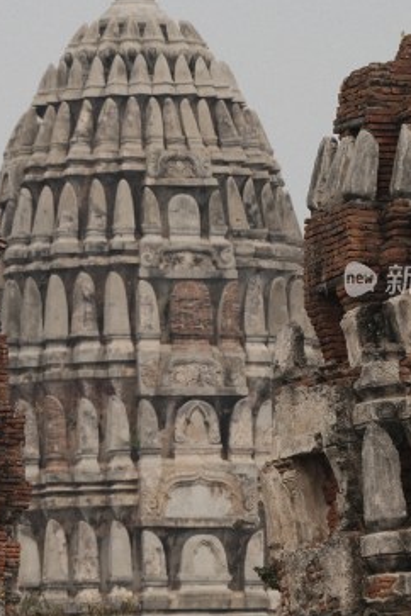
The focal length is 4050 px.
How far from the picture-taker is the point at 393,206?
31154 mm

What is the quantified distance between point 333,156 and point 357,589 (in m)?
3.57

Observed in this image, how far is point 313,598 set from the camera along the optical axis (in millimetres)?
31326

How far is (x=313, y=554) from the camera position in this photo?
31.4m

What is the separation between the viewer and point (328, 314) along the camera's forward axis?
105 feet

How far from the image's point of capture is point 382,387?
101ft

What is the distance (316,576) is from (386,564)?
1.28 meters

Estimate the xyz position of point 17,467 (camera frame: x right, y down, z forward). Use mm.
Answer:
(-1869, 1590, 40338)

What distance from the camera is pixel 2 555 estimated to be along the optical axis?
3975cm

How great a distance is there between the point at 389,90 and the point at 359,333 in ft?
6.52

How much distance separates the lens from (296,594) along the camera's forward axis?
31699 millimetres

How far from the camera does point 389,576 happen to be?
30143mm

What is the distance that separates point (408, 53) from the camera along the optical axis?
3198 centimetres

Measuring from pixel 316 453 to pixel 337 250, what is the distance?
63.5 inches

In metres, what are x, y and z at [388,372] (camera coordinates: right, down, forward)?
(1.39, 0.49, 30.77)

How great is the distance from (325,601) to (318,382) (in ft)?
5.81

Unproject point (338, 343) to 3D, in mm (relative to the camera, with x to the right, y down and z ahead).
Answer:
(1049, 281, 31892)

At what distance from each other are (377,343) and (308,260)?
1.83 metres
